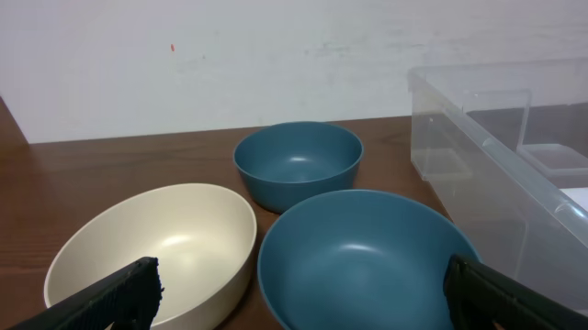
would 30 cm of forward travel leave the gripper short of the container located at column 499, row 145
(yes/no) No
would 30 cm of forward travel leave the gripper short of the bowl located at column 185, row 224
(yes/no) No
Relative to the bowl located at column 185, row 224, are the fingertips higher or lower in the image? Lower
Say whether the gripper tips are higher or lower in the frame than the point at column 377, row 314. Higher
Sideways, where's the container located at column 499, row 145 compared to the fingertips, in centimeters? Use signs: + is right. 15.4
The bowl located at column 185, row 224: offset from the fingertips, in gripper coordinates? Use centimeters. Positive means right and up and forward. [-12.4, -13.4, 20.0]
